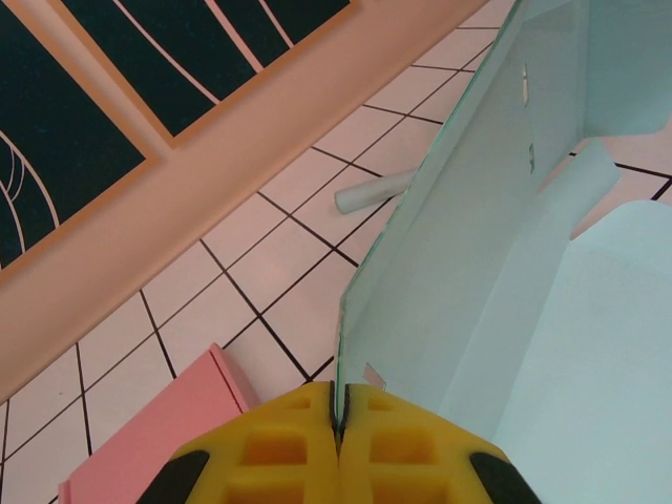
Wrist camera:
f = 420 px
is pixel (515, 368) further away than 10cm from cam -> Yes
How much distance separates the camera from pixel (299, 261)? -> 43.2cm
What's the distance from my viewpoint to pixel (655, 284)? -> 24.6cm
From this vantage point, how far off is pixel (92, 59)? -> 44.8cm
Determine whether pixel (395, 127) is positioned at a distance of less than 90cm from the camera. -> Yes
